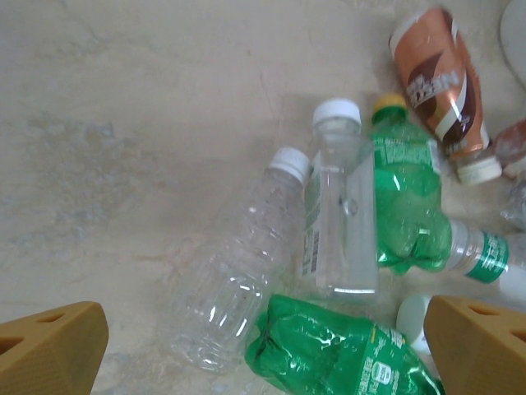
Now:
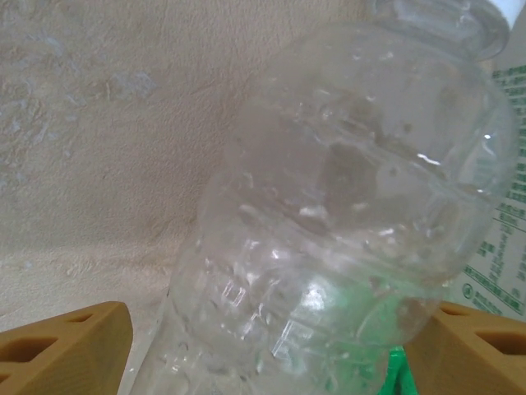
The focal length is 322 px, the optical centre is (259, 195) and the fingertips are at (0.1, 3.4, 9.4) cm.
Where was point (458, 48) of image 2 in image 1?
[293, 189]
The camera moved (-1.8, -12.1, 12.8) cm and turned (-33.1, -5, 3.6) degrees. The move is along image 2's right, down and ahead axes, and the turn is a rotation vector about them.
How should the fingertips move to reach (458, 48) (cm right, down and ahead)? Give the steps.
Match in image 1: (293, 189)
Lens distortion: small
With the camera's turn undone = (293, 189) rotated by (33.1, 5, -3.6) degrees = (326, -29)
Disparity in x = 326 - 458 = -132 px
Pixels from centre = 326 - 259 = 67 px
Depth = (focal length * move right - pixels from centre * move ahead) / disparity = (322 * (-1.8) - 67 * 12.8) / (-132) = (-579.6 - 857.6) / (-132) = -1437.2 / (-132) = 10.9 cm
Right of the camera = (x - centre x) * depth / focal length = (458 - 259) * 10.9 / 322 = 6.7 cm
Down from the camera = (y - centre y) * depth / focal length = (48 - 195) * 10.9 / 322 = -5.0 cm
Offset = (right, down, depth) - fingertips = (6.7, -5.0, 10.9) - (0.1, 3.4, 9.4) = (6.6, -8.4, 1.5) cm
Is that point where the fingertips would close? no
